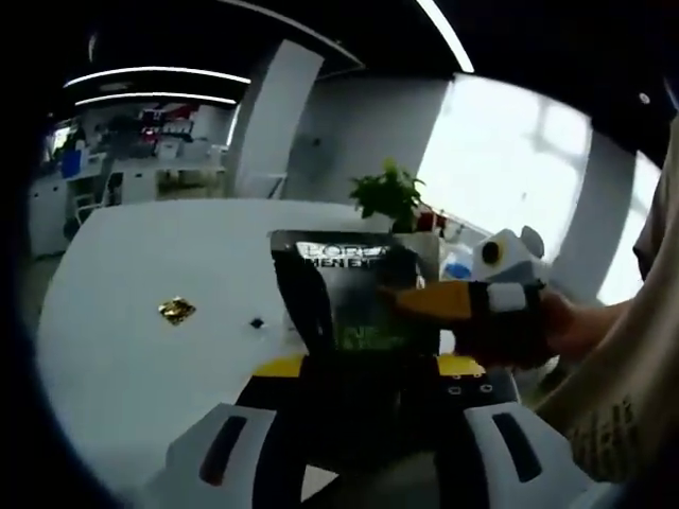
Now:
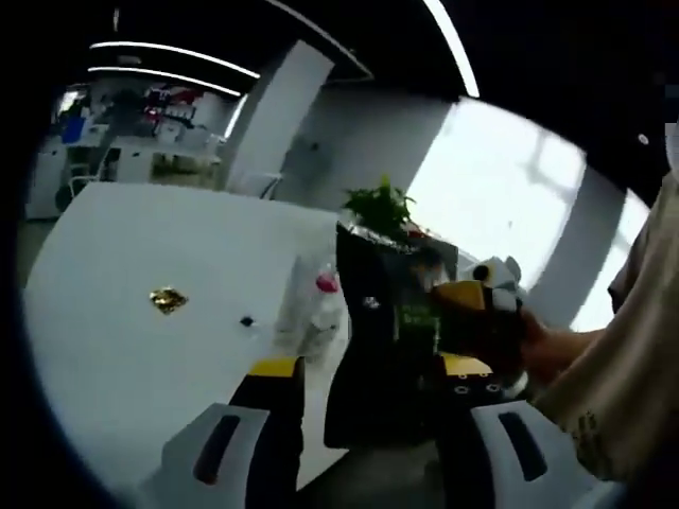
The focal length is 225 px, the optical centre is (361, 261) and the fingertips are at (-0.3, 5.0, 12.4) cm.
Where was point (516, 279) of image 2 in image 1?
[534, 254]
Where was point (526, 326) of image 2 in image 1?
[549, 309]
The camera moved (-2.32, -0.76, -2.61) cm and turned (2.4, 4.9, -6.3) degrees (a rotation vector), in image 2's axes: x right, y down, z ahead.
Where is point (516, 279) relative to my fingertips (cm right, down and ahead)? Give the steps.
Same point in image 1: (534, 254)
Lens distortion: too large to triangulate
Depth ≈ 24.4 cm
Right of the camera ≈ 20.2 cm
Down from the camera ≈ 2.4 cm
Offset = (right, down, depth) − fingertips = (20.2, 2.4, 24.4) − (-0.3, 5.0, 12.4) = (20.5, -2.6, 12.0) cm
Between the fingers? no
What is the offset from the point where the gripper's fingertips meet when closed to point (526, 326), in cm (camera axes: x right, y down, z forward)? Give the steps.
Same point in image 1: (549, 309)
Lens distortion: too large to triangulate
Depth ≈ 21.6 cm
Right of the camera ≈ 20.6 cm
Down from the camera ≈ 8.1 cm
Offset = (right, down, depth) − fingertips = (20.6, 8.1, 21.6) − (-0.3, 5.0, 12.4) = (20.9, 3.1, 9.2) cm
Between the fingers? no
